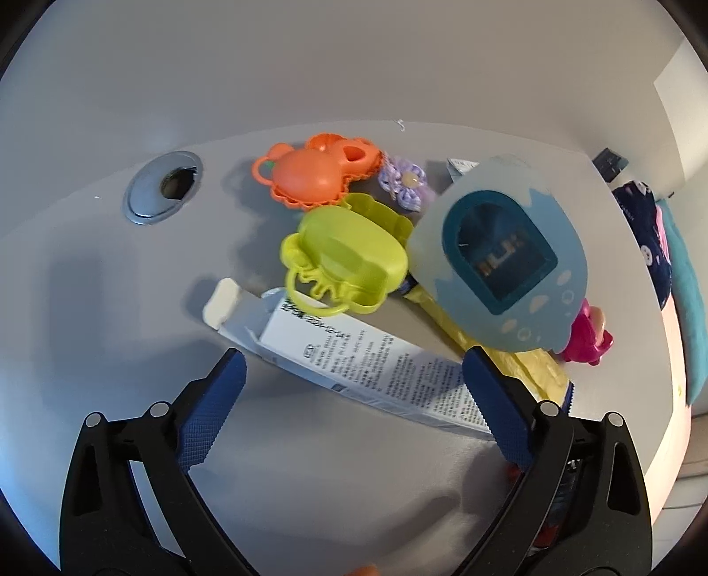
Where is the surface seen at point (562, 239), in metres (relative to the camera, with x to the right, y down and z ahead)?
(0.100, -0.022, 0.103)

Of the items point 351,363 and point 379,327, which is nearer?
point 351,363

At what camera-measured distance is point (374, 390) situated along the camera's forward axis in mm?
104

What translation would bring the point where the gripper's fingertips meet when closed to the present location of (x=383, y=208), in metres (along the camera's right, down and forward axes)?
(0.017, -0.078, 0.020)

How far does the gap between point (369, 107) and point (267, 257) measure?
149 mm

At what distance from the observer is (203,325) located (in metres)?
0.12

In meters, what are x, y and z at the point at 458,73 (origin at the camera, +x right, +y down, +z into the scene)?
(0.086, -0.174, 0.165)

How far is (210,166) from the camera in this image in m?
0.16

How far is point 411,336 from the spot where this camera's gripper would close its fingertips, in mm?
33

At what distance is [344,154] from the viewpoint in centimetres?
14.7

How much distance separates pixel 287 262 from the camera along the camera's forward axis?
0.12 meters

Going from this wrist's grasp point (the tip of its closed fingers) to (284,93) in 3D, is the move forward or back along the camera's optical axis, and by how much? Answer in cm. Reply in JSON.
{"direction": "forward", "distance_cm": 2.5}

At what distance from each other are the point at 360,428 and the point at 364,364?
41 mm

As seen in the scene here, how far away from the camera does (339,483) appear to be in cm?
10.8

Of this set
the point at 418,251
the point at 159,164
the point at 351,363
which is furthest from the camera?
the point at 159,164

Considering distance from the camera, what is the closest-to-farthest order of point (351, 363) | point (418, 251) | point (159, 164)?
point (351, 363) < point (418, 251) < point (159, 164)

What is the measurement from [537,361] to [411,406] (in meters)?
0.09

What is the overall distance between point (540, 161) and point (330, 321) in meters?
0.31

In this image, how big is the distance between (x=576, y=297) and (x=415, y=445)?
0.11m

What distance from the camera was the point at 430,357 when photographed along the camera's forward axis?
0.11 m

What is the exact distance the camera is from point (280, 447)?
111 mm

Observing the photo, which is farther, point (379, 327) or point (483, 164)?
point (379, 327)

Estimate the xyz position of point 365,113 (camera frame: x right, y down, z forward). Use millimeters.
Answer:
(9, -140, 193)

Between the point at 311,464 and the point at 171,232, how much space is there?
152mm

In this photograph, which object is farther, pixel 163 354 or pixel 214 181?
pixel 214 181

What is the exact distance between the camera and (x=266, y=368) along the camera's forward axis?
4.84 inches

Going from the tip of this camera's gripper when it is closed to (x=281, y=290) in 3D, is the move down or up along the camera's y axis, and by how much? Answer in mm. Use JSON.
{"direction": "up", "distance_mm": 32}
